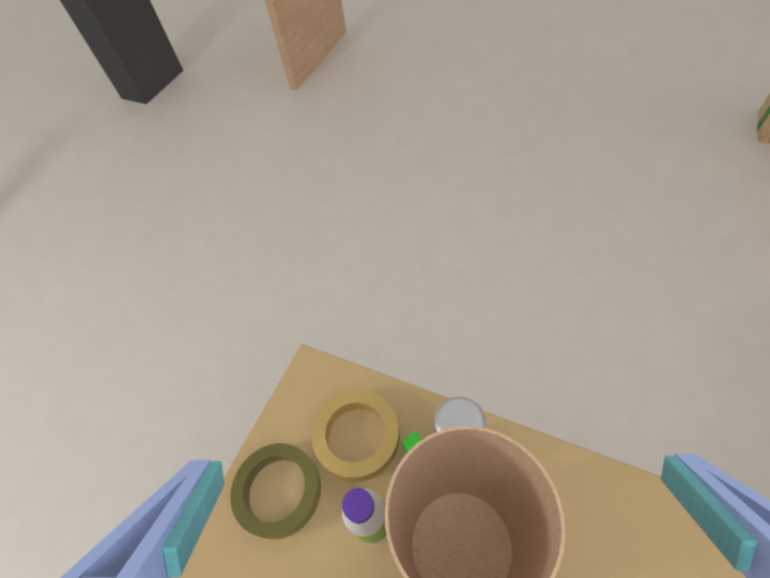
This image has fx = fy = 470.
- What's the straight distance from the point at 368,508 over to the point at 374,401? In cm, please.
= 18
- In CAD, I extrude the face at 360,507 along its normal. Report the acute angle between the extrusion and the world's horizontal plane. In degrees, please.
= 90
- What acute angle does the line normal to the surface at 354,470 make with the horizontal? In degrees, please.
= 90
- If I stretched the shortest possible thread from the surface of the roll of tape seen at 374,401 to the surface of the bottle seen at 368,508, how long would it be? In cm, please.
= 3
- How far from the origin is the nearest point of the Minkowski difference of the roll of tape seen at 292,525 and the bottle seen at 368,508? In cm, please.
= 5
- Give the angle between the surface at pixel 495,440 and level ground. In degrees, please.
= 89
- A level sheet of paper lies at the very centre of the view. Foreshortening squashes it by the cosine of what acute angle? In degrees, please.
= 35
